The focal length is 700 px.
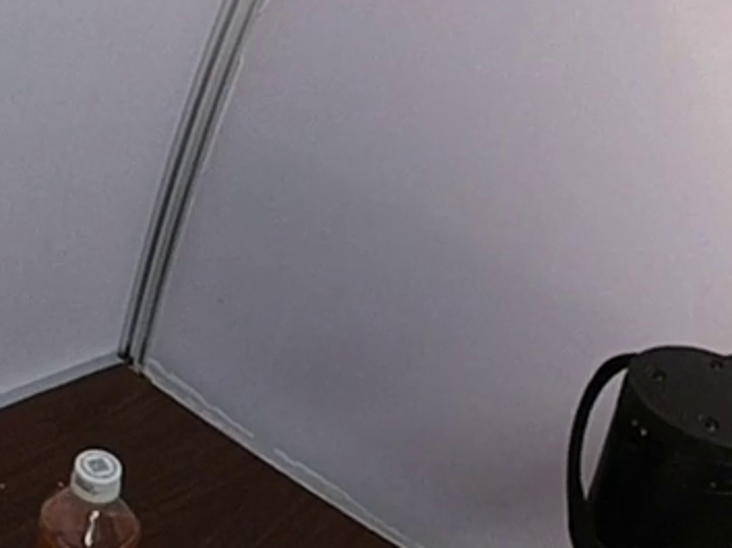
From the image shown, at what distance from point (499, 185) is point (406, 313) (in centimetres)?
16.6

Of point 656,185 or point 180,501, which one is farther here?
point 180,501

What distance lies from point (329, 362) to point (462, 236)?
0.689 ft

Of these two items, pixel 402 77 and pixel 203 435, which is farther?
pixel 203 435

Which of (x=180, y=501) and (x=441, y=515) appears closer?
(x=180, y=501)

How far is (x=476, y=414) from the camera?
27.75 inches

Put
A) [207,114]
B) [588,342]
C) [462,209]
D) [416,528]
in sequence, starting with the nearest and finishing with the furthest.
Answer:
[588,342]
[462,209]
[416,528]
[207,114]

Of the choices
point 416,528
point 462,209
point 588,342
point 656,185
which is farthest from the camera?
point 416,528

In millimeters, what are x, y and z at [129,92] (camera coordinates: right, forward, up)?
(-252, 701, 197)

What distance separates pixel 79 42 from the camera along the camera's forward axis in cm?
60.8

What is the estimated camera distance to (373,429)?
760 millimetres

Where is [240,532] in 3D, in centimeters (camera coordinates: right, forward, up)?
(-12.6, 63.9, -24.8)

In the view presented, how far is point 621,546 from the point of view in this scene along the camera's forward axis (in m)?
0.202

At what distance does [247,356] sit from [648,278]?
1.538 ft

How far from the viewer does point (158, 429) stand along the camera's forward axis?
2.439 feet

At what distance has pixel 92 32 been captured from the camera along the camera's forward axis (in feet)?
2.017

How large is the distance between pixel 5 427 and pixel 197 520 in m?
0.229

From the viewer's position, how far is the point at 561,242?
65.0 cm

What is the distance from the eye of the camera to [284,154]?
2.538 ft

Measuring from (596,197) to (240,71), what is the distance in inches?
16.87

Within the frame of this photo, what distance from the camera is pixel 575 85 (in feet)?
2.059

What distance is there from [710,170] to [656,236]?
0.267ft

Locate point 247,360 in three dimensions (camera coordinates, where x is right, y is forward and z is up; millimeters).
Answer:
(-144, 827, -102)
